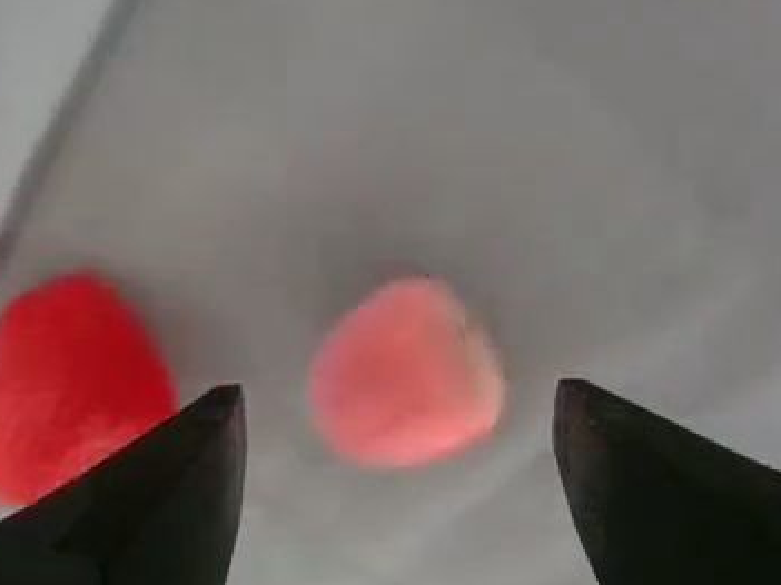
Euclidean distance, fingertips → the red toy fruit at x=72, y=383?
roughly 6.0 centimetres

